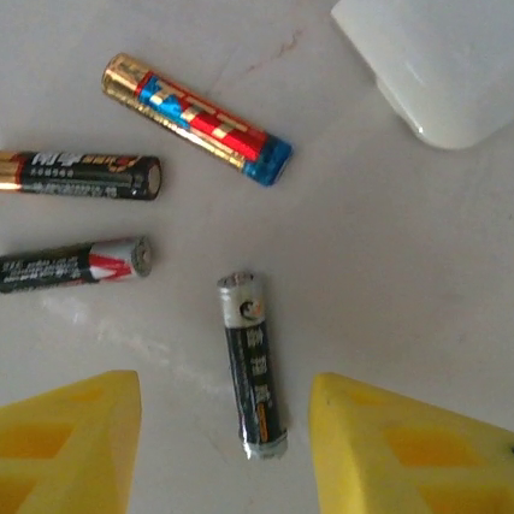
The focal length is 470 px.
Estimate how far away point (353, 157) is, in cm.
9.8
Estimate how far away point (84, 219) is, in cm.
11.6
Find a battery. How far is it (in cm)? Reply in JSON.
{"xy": [258, 153], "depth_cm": 9.4}
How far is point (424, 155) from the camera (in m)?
0.095
